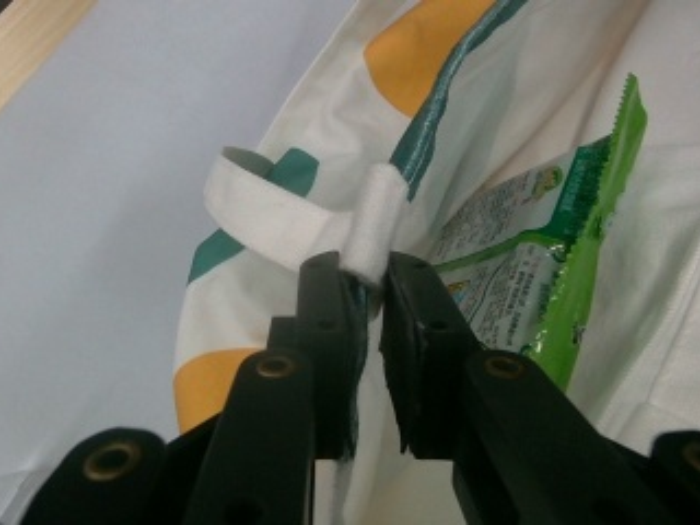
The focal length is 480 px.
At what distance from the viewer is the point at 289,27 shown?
0.329m

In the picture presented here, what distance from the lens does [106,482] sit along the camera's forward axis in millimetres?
52

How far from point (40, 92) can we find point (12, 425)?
20.6cm

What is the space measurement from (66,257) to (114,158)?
6.8 centimetres

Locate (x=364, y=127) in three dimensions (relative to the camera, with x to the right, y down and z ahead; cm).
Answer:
(0.8, -7.9, 27.9)

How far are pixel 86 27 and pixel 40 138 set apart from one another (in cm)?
8.8

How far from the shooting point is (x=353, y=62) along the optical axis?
0.290 meters

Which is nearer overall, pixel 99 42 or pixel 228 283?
pixel 228 283

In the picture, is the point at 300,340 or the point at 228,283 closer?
the point at 300,340

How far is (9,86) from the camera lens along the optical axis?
29.6 centimetres

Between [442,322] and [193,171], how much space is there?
0.248 meters

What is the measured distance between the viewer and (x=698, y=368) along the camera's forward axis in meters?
0.291

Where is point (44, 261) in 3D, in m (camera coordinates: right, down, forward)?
(-0.178, -0.001, 0.265)

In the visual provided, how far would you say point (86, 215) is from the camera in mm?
276

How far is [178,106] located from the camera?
303 millimetres

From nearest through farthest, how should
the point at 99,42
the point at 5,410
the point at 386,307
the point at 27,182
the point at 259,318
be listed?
1. the point at 386,307
2. the point at 259,318
3. the point at 5,410
4. the point at 27,182
5. the point at 99,42

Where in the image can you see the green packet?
(563, 250)

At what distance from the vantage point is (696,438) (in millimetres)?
63
